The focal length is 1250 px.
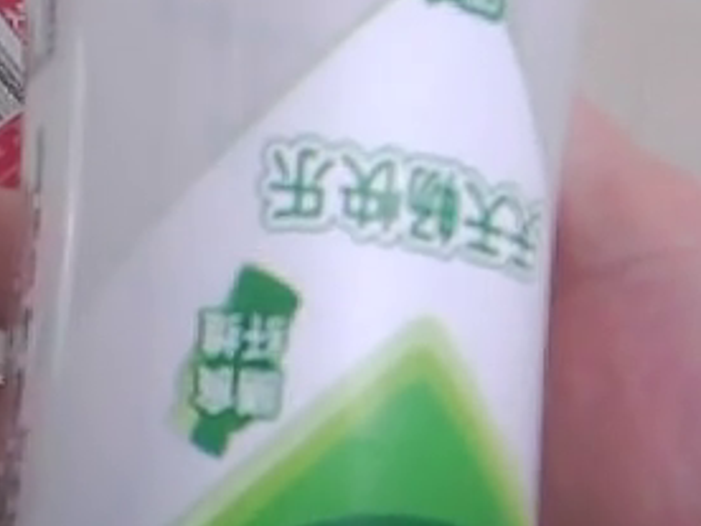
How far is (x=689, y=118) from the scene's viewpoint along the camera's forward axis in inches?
11.25

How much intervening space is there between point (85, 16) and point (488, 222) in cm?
3.7

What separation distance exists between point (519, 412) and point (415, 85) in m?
0.028

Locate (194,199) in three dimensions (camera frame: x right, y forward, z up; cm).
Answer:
(-1.2, 9.6, 0.5)

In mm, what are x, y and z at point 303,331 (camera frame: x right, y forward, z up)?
(-4, 94, -5)

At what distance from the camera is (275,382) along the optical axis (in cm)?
9.3

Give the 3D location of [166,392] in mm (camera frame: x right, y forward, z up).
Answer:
(-14, 94, -10)

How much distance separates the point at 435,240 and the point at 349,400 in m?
0.014

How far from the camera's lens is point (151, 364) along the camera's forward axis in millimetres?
94

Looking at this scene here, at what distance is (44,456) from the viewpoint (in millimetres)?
98

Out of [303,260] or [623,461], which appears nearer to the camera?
[303,260]

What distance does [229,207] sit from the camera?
95 mm

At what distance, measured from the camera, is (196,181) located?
0.096m

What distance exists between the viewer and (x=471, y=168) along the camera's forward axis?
3.94 inches

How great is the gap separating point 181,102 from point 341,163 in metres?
0.013

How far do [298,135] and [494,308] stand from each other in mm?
21

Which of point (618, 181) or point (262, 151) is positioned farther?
point (618, 181)

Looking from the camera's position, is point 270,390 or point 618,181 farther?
point 618,181

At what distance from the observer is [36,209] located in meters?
0.104

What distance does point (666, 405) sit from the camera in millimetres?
130
